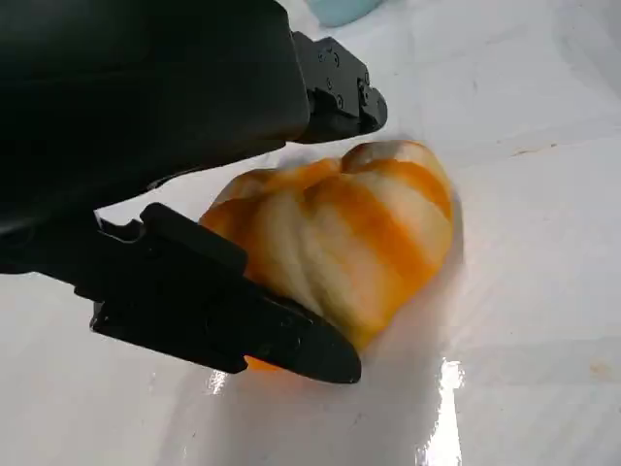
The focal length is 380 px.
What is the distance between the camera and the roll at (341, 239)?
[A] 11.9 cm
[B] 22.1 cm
[A]
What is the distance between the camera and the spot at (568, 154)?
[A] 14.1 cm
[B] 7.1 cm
[A]
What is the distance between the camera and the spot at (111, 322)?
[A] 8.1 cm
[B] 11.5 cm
[A]
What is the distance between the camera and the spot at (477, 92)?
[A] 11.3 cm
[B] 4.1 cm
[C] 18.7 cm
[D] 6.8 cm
[C]
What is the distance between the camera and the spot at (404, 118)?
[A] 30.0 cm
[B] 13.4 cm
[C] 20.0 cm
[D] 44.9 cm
[C]
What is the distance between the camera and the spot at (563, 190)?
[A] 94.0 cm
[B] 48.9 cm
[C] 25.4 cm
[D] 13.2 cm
[D]
